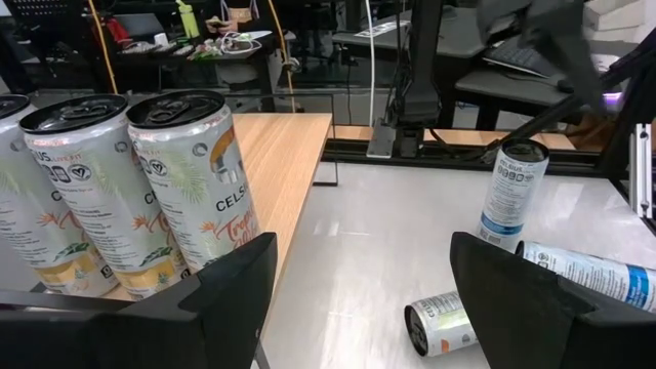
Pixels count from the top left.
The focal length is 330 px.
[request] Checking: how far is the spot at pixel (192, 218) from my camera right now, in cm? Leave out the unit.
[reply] 20.2
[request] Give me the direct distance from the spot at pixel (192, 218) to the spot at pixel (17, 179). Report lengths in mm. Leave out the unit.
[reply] 109
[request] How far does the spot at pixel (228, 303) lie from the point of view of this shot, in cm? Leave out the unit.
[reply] 7.0
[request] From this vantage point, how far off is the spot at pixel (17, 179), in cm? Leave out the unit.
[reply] 20.1
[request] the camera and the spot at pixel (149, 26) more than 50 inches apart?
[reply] Yes.
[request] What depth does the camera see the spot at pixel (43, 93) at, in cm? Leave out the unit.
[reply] 351.4
